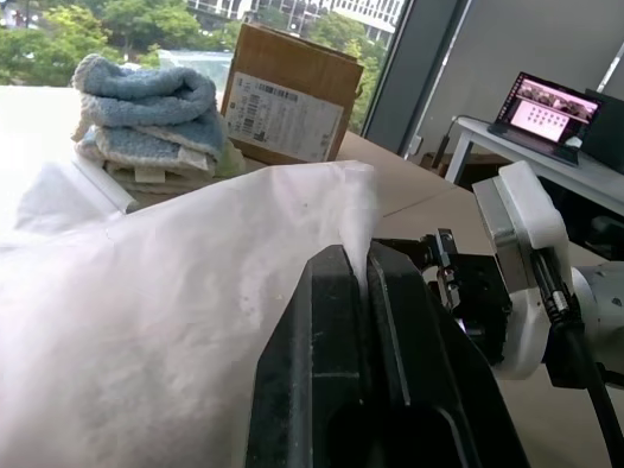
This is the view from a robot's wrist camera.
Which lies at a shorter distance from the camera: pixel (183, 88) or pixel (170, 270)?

Pixel (170, 270).

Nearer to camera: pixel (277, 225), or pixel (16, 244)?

Pixel (277, 225).

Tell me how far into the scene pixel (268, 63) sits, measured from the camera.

17.9 inches.

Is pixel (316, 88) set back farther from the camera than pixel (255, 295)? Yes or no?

Yes.

